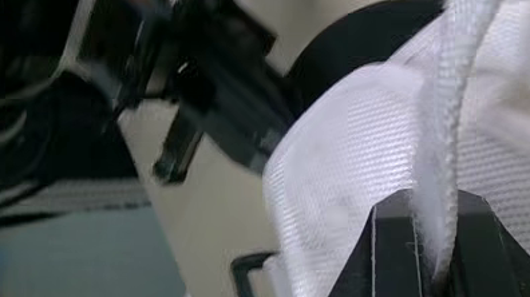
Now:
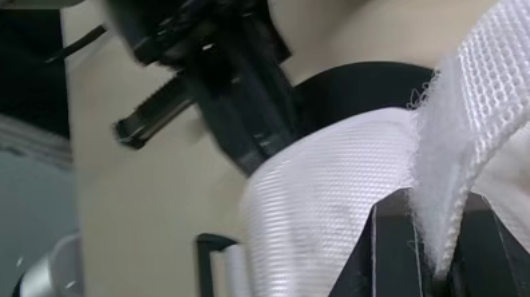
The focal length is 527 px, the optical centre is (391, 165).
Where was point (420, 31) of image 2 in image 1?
out of view
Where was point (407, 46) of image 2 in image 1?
out of view
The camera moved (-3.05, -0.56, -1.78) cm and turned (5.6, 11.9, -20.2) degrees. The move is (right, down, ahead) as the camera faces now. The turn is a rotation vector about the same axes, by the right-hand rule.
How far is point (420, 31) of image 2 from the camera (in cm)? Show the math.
In image 1: out of view, so can't triangulate
Depth by eye ≈ 22.8 cm
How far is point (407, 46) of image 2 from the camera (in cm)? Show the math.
In image 1: out of view, so can't triangulate
Depth by eye ≈ 22.7 cm
